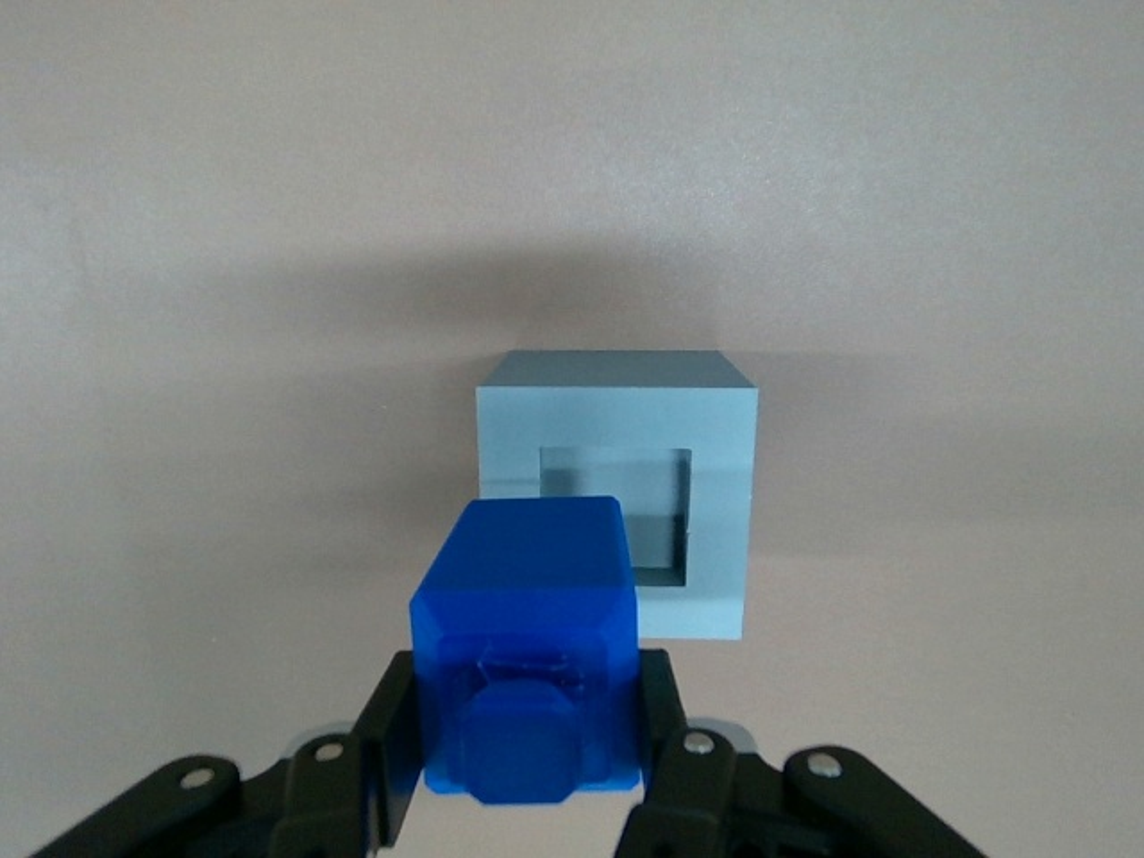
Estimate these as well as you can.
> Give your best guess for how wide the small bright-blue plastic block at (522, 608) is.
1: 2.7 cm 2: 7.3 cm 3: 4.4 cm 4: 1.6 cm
3
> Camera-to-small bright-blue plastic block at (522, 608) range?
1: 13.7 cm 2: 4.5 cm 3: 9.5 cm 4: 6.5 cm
1
